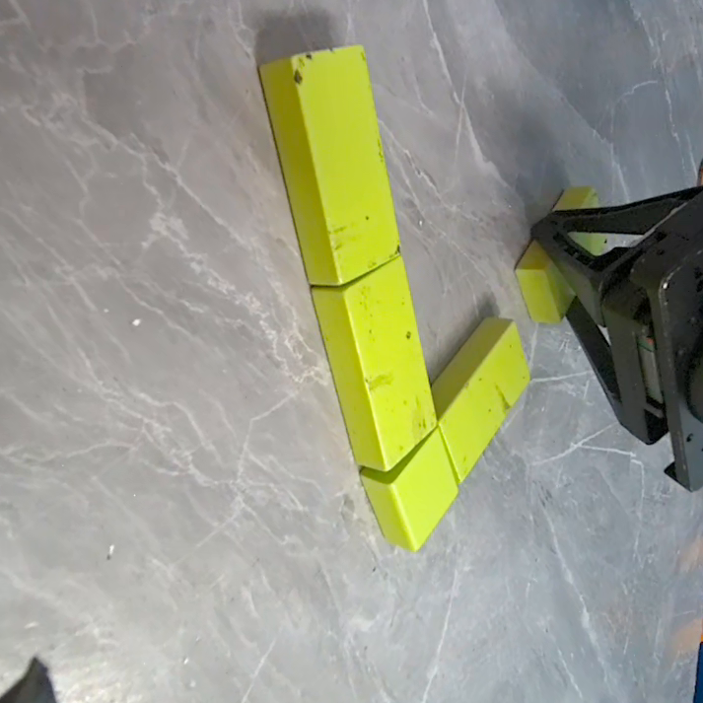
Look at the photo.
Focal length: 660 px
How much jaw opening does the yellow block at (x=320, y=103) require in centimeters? approximately 3.1 centimeters
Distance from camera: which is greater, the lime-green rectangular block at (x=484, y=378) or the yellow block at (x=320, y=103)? the lime-green rectangular block
